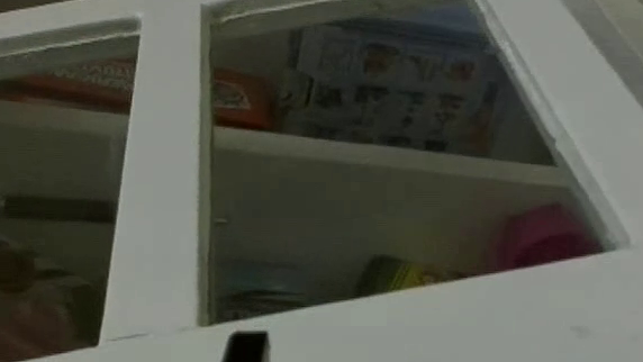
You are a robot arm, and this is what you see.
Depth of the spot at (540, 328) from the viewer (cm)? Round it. 18 cm
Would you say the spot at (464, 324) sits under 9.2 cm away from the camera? no
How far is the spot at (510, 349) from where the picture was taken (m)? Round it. 0.18 m
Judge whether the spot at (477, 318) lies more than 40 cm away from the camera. no
